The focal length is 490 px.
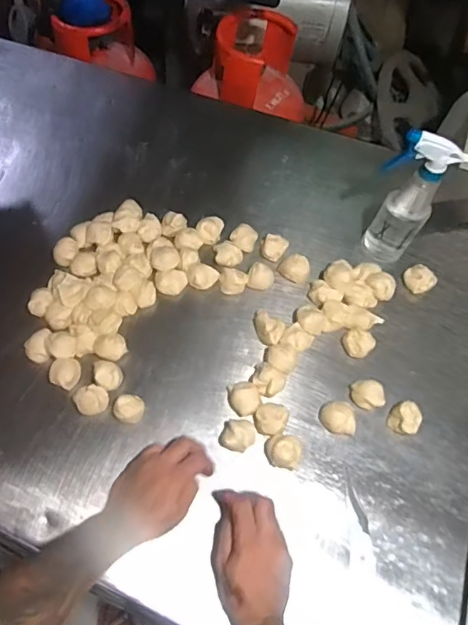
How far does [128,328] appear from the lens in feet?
2.49

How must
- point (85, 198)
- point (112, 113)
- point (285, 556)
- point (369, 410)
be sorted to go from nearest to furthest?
point (285, 556), point (369, 410), point (85, 198), point (112, 113)

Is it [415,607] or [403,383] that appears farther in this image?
[403,383]

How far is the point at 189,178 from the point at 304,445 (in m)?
0.50

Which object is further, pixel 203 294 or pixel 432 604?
pixel 203 294

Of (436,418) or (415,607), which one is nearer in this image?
(415,607)

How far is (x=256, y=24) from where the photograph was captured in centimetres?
130.7

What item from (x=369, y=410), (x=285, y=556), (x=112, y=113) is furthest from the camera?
(x=112, y=113)

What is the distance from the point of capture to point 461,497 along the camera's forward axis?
27.69 inches

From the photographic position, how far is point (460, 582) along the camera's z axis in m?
0.66

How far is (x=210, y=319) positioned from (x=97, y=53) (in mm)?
846

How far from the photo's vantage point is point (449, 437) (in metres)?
0.73

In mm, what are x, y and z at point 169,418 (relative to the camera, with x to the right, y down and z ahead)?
(-94, 147, 702)

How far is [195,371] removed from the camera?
2.416 feet

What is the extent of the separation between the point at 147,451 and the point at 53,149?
1.954 ft

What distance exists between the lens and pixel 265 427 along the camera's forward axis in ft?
2.26

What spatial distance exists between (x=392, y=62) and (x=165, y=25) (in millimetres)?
847

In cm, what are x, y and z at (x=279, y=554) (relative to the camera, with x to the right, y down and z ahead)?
(4.8, 27.4, 59.7)

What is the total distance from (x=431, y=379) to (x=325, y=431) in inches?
7.18

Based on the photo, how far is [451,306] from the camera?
821mm

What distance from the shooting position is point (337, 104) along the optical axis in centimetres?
200.8

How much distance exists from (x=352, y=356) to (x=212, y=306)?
225mm

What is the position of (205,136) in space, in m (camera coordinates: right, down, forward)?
(-0.058, -0.350, 0.954)
